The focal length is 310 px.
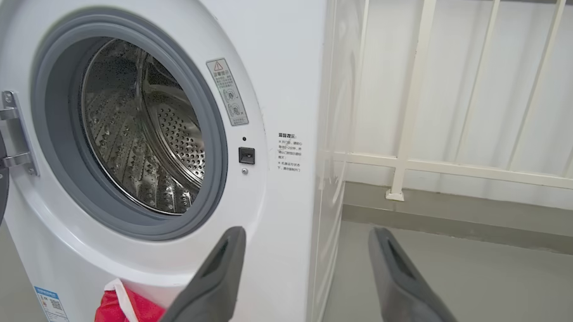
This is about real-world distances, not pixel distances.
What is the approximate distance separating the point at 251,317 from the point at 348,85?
18.33 inches

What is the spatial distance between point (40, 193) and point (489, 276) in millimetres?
1213

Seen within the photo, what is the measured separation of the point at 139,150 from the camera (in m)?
0.863

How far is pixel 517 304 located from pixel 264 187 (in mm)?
879

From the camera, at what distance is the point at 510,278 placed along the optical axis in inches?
36.57

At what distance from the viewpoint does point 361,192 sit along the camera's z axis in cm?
138.1

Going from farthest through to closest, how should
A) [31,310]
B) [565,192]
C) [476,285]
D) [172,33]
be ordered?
[565,192] → [476,285] → [31,310] → [172,33]

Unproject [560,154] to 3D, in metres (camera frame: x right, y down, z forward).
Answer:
(1.131, -0.035, 1.242)

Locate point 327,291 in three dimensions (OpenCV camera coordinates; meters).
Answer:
(0.101, 0.331, 0.744)

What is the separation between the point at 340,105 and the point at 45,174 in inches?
21.02

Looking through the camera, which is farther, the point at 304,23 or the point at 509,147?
the point at 509,147

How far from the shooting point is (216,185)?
46.1 cm

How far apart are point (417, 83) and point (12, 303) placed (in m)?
1.447

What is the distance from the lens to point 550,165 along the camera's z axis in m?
1.260

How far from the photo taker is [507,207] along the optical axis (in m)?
1.292

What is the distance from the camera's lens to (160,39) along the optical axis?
426 mm

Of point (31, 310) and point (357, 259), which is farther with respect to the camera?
point (357, 259)

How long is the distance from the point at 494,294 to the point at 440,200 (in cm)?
54.0

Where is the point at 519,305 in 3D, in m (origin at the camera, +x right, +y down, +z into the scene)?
(0.673, 0.413, 0.808)

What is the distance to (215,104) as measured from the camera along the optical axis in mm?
437

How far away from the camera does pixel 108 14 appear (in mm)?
442

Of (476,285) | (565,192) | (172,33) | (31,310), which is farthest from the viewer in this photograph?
(565,192)

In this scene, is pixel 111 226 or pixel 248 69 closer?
pixel 248 69
